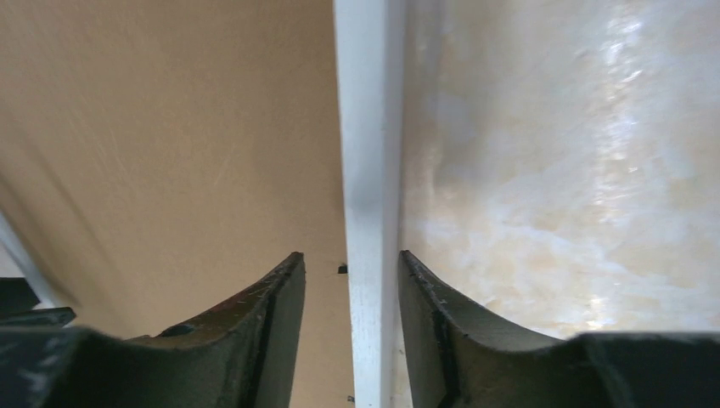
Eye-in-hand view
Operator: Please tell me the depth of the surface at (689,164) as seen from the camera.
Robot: 12.8 cm
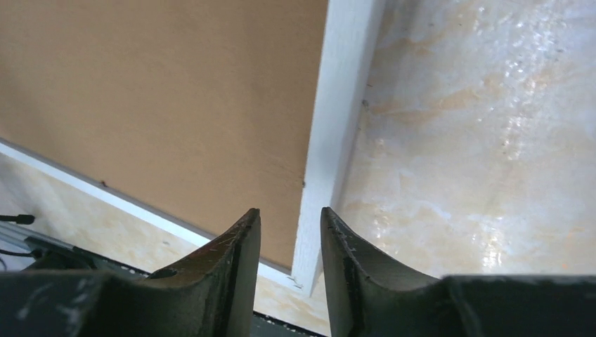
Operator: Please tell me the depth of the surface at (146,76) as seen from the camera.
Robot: 19.6 cm
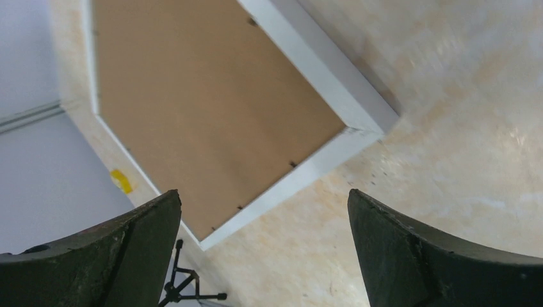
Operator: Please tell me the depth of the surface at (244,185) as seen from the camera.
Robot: 31.8 cm
